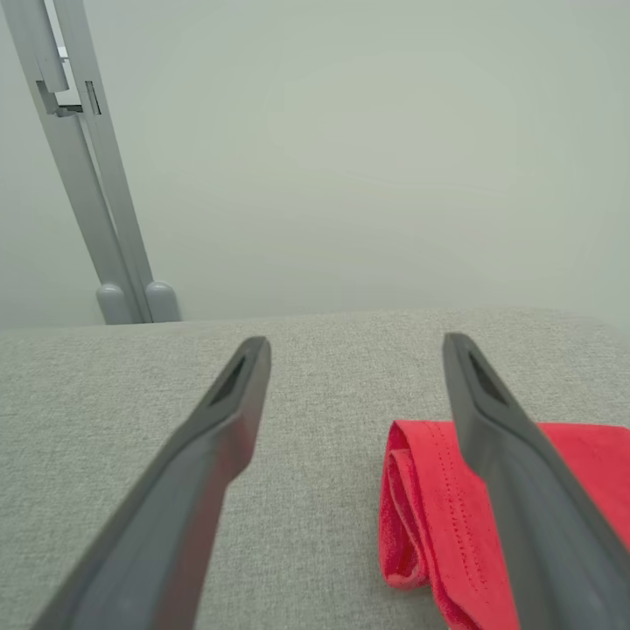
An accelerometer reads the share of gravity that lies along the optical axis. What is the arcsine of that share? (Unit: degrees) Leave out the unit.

33

